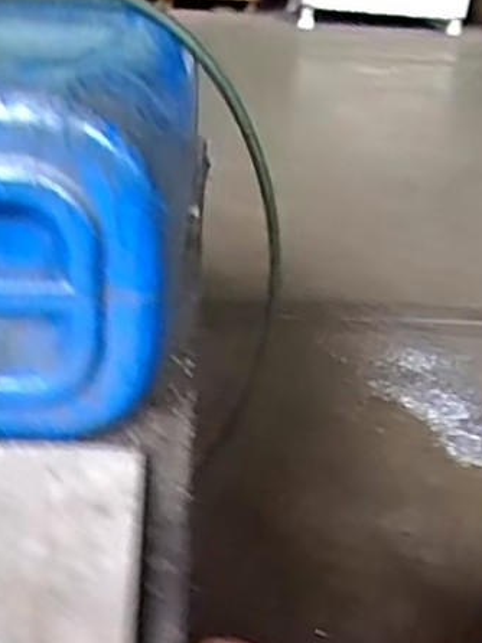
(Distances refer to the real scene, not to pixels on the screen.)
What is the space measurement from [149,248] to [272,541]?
0.70 meters

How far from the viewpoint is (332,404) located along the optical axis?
1.50 metres

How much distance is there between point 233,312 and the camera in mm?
1665

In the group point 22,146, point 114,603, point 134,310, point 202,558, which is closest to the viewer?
point 114,603

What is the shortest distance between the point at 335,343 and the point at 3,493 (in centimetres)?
126.5

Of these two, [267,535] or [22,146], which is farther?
[267,535]

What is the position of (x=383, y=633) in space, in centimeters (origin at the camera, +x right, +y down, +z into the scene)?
(17.5, 38.4, 102.6)

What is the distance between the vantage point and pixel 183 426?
1.986 feet

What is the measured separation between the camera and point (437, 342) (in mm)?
1768

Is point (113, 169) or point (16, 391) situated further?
point (16, 391)

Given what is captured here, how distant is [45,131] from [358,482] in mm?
930

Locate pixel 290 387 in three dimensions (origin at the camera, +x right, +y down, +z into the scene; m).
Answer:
(0.089, 0.120, 1.541)

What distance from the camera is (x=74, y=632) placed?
0.40 m

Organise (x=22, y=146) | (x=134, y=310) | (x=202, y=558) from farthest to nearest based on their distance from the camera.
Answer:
(x=202, y=558) > (x=134, y=310) > (x=22, y=146)

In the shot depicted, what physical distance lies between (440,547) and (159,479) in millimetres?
724

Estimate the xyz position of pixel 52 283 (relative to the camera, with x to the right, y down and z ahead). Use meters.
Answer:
(-0.112, -0.022, 0.503)

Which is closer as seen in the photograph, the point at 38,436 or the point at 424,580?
the point at 38,436

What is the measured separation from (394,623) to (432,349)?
2.516 feet

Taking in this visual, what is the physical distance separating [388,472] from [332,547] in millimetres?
214

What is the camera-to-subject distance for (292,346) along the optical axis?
5.502 feet

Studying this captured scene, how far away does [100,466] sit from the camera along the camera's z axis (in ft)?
1.75

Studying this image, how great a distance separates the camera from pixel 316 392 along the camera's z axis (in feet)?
5.04

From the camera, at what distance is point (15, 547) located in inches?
17.98
